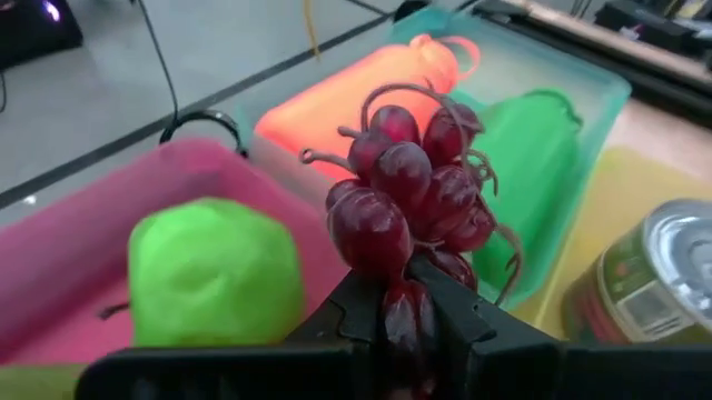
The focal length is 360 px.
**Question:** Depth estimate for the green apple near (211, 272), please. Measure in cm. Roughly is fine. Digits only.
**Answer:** 13

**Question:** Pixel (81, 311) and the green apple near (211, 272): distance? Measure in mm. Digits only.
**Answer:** 104

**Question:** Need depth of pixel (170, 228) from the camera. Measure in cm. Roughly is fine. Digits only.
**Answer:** 13

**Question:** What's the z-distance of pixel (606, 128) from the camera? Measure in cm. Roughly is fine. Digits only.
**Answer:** 24

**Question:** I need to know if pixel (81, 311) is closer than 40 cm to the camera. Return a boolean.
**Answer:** True

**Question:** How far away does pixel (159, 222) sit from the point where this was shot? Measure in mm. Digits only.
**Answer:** 133

